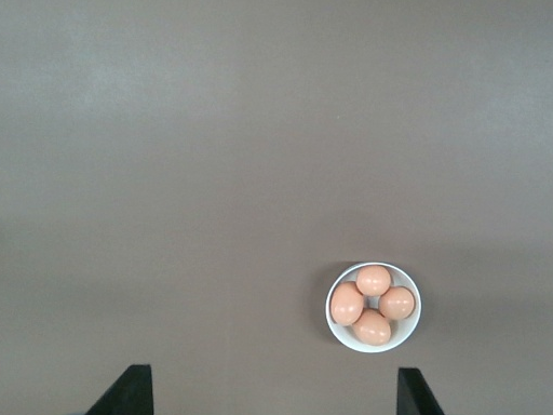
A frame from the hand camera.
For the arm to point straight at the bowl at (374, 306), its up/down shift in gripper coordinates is 9.0 cm down.
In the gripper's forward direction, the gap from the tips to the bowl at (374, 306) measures 36.8 cm.
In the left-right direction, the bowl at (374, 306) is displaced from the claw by 10.2 cm to the right.
